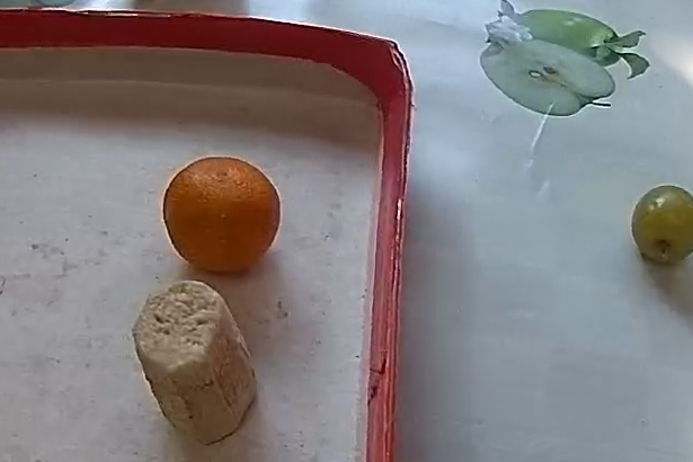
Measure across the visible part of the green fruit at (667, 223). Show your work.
Physical size: about 2.7 cm
Opposite edges: (667, 185), (667, 264)
Size in the image = 264 - 185 = 79 px
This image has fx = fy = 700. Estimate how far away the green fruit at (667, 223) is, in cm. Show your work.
Depth = focal length * physical size / size in the image = 700 * 2.7 / 79 = 23.9 cm
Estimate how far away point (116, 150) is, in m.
0.23
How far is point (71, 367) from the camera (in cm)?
17.7
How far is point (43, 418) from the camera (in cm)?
16.7
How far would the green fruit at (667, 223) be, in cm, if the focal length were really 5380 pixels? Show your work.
Depth = focal length * physical size / size in the image = 5380 * 2.7 / 79 = 183.9 cm
